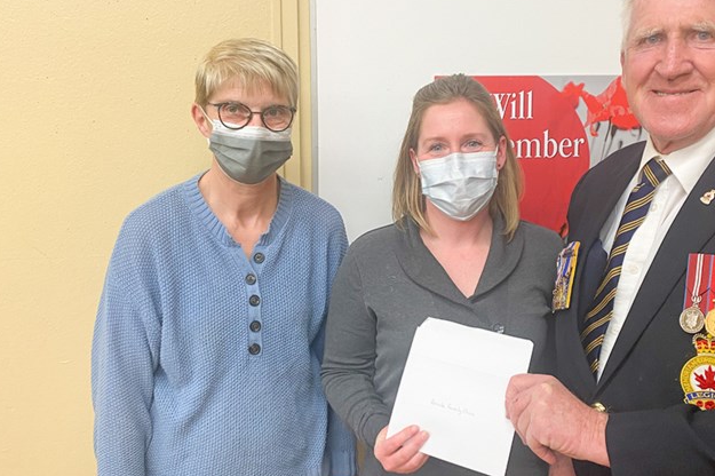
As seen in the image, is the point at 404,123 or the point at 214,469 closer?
the point at 214,469

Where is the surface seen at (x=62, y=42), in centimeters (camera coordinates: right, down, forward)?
(-80, -53, 158)

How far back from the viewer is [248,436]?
1334 mm

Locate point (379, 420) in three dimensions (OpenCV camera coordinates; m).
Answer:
(0.05, 0.38, 1.24)

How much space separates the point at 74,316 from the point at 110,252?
211mm

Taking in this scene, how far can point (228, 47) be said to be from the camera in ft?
4.23

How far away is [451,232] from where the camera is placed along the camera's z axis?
1.31 m

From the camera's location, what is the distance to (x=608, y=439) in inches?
40.7

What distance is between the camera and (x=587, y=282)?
3.78 ft

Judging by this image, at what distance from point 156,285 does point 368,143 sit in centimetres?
69

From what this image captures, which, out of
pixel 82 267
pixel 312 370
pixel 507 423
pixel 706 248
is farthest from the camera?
pixel 82 267

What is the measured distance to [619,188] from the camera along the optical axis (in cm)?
116

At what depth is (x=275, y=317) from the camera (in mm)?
1339

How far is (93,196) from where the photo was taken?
5.43ft

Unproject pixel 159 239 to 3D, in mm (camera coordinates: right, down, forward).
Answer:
(-435, 3, 1301)

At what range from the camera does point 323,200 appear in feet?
4.84

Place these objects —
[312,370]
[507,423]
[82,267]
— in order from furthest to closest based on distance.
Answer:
[82,267] > [312,370] > [507,423]

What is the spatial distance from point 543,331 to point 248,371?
65 cm

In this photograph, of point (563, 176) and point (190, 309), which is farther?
point (563, 176)

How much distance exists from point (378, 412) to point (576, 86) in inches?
39.1

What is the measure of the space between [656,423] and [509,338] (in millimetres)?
289

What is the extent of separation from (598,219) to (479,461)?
537 millimetres
